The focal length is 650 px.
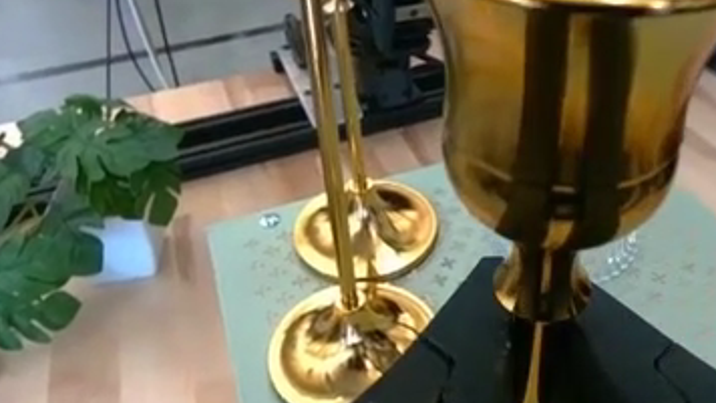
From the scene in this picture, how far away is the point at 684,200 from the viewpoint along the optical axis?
30.1 centimetres

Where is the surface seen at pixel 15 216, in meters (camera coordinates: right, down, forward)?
(-0.223, 0.009, 0.473)

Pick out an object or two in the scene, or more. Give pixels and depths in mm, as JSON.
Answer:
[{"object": "gold candle stick holder", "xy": [592, 29], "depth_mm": 55}]

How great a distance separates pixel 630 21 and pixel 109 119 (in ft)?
1.534

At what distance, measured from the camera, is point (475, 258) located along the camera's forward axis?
0.956ft

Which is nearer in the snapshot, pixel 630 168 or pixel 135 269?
pixel 630 168

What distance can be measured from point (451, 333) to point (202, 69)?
2.673 meters

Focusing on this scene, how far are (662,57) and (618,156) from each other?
0.038ft

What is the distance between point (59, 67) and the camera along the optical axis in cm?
275.6

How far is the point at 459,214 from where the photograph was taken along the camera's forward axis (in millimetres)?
316

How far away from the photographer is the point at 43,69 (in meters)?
2.755

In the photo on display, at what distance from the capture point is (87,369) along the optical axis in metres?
0.471

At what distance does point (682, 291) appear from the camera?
259 millimetres

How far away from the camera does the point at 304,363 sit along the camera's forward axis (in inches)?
9.78

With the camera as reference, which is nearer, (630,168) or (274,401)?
(630,168)

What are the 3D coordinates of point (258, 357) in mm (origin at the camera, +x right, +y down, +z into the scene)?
(-37, 61, 268)

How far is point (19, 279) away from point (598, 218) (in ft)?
1.416

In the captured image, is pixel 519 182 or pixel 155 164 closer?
pixel 519 182
